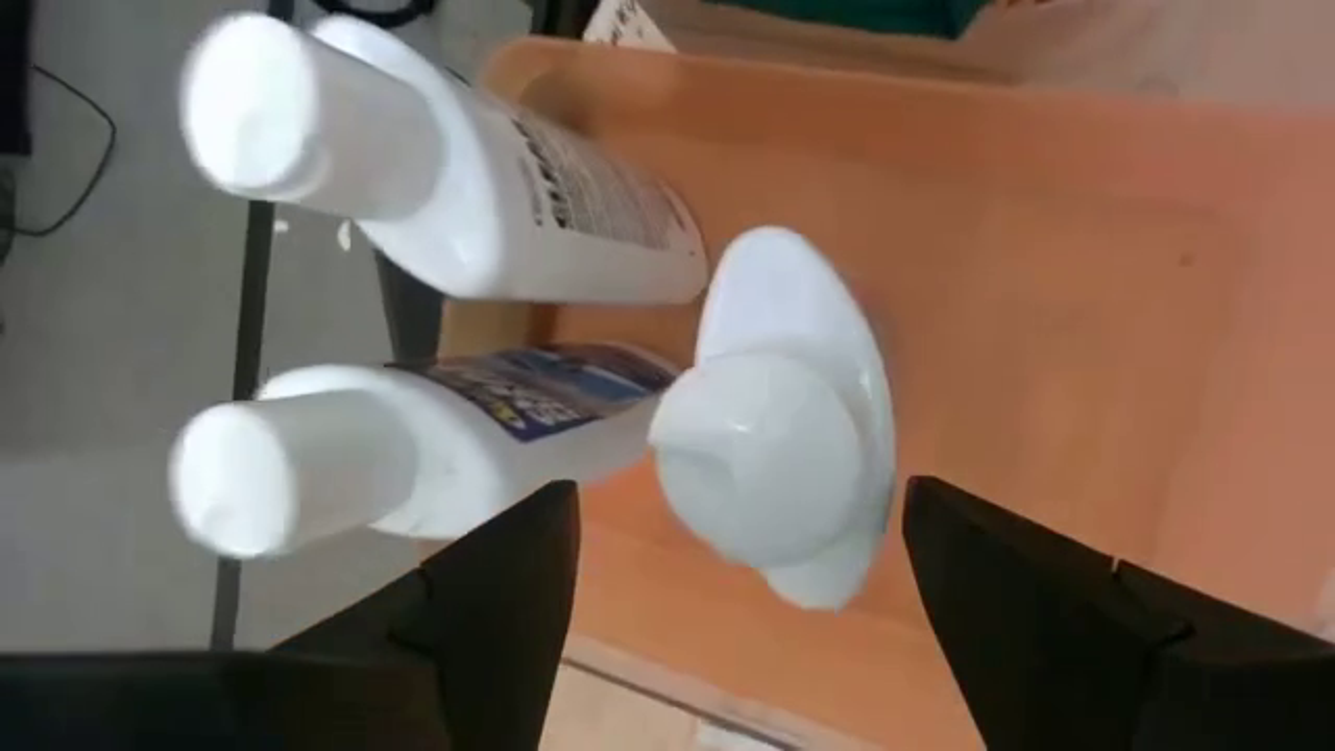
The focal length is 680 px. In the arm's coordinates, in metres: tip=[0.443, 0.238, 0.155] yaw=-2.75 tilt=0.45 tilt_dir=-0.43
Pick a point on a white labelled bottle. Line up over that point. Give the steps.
White labelled bottle: at (762, 453)
Going straight down, the gripper lands at: (735, 500)
Offset right in the picture ≈ 0.004 m
Offset up in the picture ≈ 0.008 m
Picture right, in the arm's axes = (cos(yaw), sin(yaw)) = (cos(-2.75), sin(-2.75)) = (-0.924, -0.382)
Picture up, in the arm's axes = (-sin(yaw), cos(yaw)) = (0.382, -0.924)
Move = offset right · picture right + offset up · picture up = 0.004 · (-0.924, -0.382) + 0.008 · (0.382, -0.924) = (-0.001, -0.009) m
Goal = tip + move = (0.443, 0.238) + (-0.001, -0.009) = (0.442, 0.229) m
Distance to move = √((-0.001)² + (-0.009)²) = 0.009 m
Lined up already (within 0.02 m)? 0.009 < 0.02, so yes
